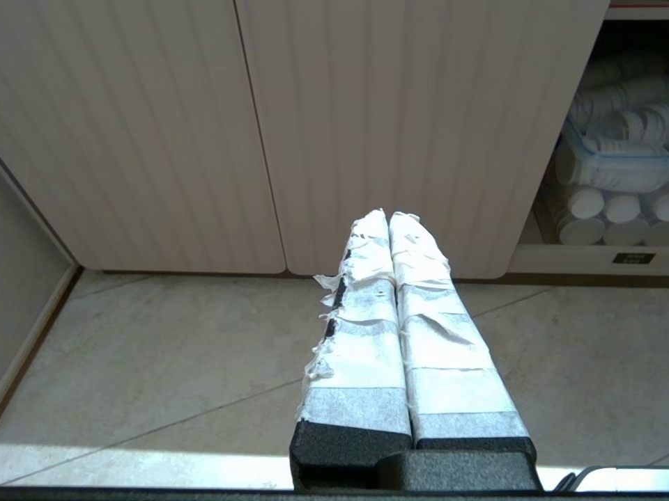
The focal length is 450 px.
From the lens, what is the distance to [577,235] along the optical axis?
835 millimetres

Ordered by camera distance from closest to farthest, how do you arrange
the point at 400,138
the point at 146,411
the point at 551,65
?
the point at 551,65
the point at 400,138
the point at 146,411

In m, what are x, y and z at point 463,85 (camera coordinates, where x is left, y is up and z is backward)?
(-0.164, 0.210, -0.570)

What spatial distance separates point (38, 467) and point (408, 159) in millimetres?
746

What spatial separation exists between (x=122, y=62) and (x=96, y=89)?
62mm

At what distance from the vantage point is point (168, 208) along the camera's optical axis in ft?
2.53

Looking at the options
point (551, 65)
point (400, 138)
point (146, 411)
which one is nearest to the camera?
point (551, 65)

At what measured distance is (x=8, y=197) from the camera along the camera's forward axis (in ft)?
2.61

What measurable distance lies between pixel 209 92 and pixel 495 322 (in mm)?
638

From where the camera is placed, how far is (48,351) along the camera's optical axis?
0.85 m

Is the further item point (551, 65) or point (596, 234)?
point (596, 234)

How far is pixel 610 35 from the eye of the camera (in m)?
0.97

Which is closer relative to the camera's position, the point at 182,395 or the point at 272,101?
the point at 272,101

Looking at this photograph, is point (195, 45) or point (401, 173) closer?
point (195, 45)

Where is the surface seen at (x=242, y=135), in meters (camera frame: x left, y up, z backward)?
(0.129, 0.163, -0.649)

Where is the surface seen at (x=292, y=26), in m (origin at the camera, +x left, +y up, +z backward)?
(0.048, 0.260, -0.528)

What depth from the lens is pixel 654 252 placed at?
0.81 m

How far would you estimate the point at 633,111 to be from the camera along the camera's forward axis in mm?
785

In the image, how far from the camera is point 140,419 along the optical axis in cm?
75.9

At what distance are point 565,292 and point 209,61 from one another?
0.77m

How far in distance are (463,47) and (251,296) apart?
1.968 feet

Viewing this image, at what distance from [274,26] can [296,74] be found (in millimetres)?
63

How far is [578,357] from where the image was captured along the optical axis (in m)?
0.80
